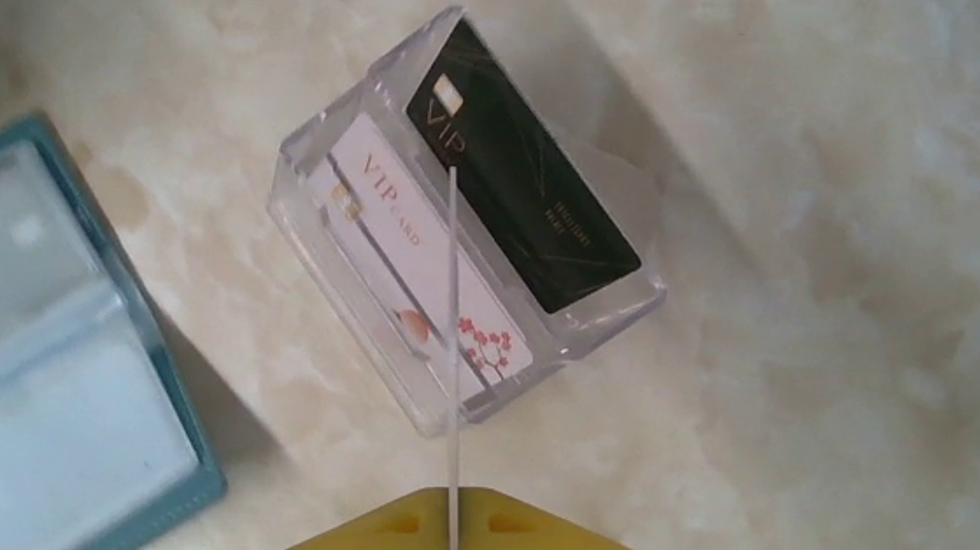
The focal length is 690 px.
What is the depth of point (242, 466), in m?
0.243
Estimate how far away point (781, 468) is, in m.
0.248
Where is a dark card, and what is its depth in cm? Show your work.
Location: (519, 183)
Endpoints: (433, 64), (596, 290)
Size in the image = sqrt((596 - 433)^2 + (290 - 64)^2) = 279 px
Actual size: about 8.4 cm
Depth = focal length * actual size / size in the image = 690 * 8.4 / 279 = 20.8 cm
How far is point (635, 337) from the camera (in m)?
0.251
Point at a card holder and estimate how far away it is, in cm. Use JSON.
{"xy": [49, 442], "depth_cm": 22.7}
